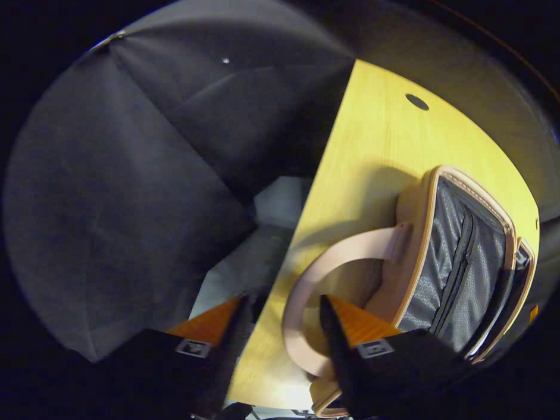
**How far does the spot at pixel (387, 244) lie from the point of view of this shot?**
roughly 13.5 cm

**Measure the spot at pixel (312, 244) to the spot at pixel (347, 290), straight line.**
roughly 5.9 cm

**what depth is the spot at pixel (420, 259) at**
roughly 10.3 cm

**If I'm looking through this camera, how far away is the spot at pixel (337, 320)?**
roughly 9.1 cm

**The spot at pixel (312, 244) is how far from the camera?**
roughly 17.1 cm

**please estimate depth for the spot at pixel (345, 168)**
roughly 19.5 cm

